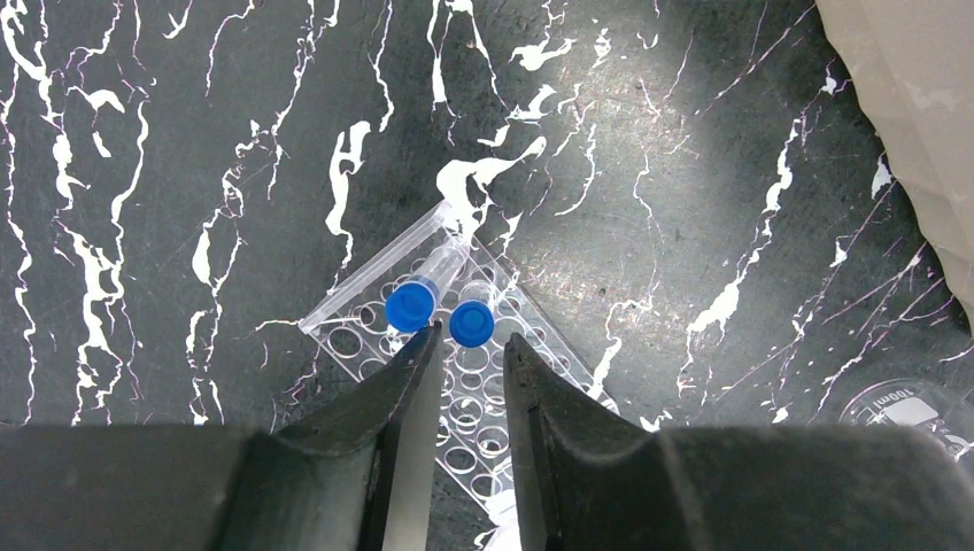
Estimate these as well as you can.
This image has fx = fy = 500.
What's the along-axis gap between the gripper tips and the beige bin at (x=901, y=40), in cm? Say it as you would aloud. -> Six centimetres
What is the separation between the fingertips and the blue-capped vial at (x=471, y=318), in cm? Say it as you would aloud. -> One centimetre
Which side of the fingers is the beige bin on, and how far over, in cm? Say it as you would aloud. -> Right: twelve centimetres
